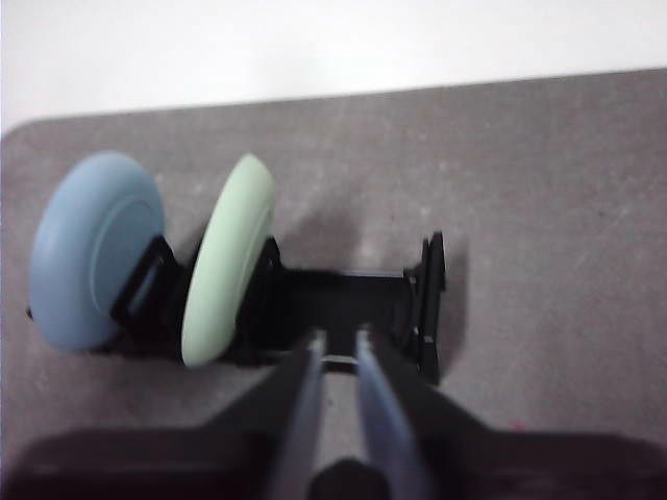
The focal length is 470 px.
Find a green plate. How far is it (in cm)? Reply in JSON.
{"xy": [228, 260], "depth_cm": 34.9}
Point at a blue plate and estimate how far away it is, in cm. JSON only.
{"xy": [94, 250], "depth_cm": 40.8}
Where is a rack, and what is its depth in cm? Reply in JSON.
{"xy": [345, 291], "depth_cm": 50.3}
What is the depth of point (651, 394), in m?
0.379
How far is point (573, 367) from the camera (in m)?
0.406
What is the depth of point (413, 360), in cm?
41.1
